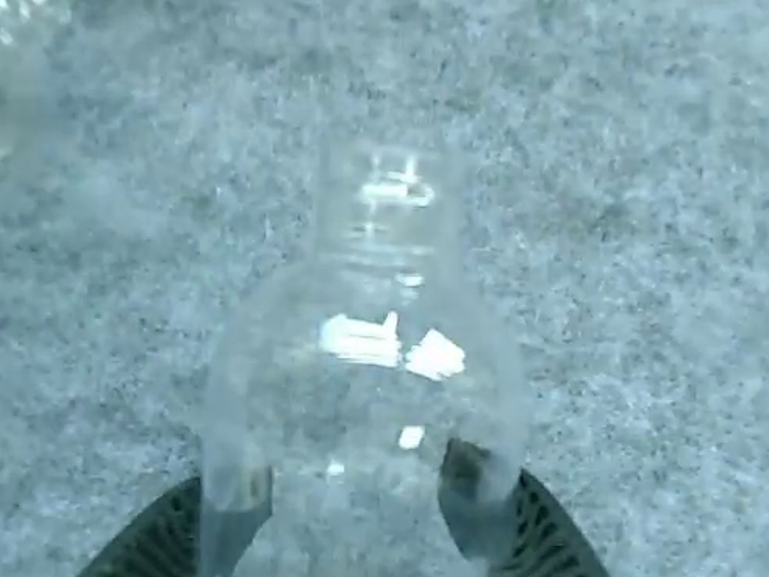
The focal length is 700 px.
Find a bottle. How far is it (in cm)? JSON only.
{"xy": [364, 440], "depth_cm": 13.9}
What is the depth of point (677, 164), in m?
0.159
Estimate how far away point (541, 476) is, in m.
0.144
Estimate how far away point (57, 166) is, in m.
0.142
